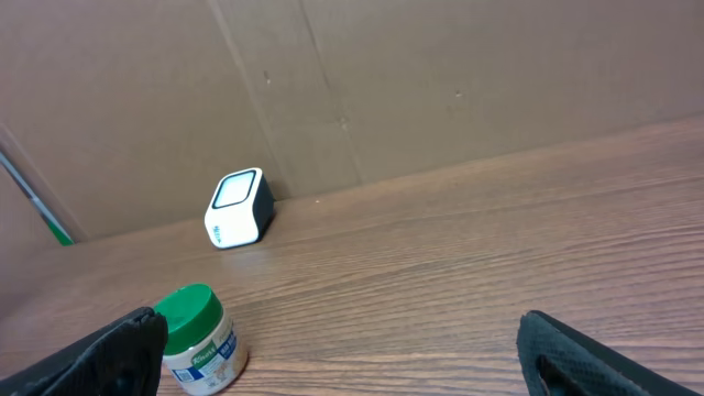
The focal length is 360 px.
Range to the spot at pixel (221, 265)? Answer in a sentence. I'd say 547 mm.
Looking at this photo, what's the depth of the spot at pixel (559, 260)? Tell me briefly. 341 mm, roughly.
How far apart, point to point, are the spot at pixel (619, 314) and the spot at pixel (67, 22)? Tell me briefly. Estimated: 896 mm.
